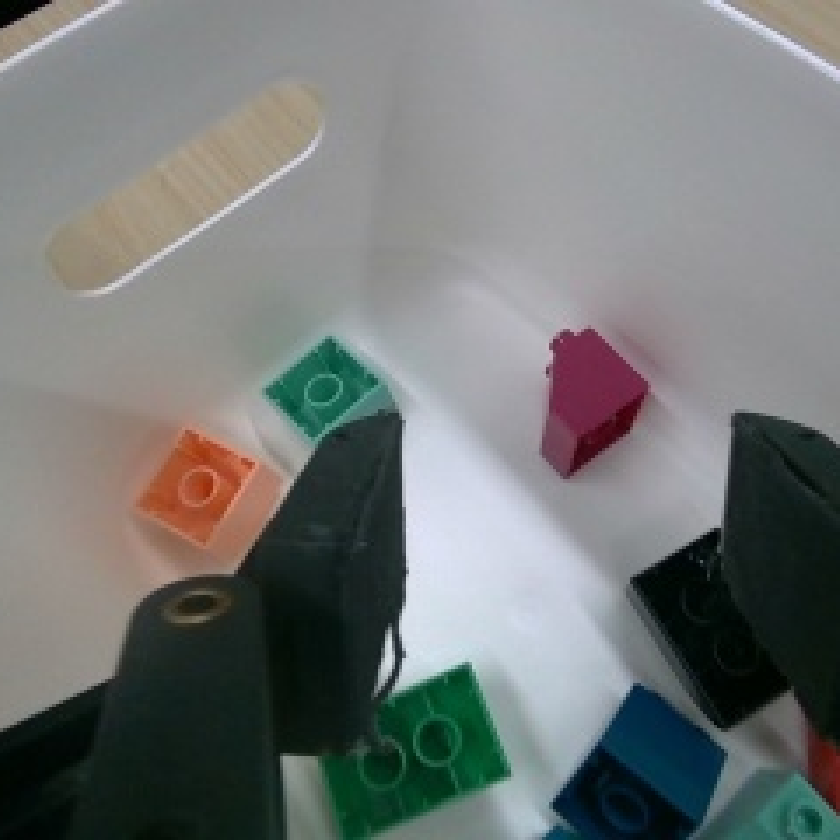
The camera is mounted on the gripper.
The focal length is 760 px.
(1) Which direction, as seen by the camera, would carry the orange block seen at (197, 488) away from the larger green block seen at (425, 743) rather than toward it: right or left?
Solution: left
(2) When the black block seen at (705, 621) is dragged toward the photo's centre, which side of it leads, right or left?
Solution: left
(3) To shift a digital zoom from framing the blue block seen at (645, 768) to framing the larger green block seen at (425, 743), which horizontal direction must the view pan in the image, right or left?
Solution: left
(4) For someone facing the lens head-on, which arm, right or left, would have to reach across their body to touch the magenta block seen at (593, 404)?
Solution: right
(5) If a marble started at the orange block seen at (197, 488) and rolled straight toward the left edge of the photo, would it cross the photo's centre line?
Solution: no
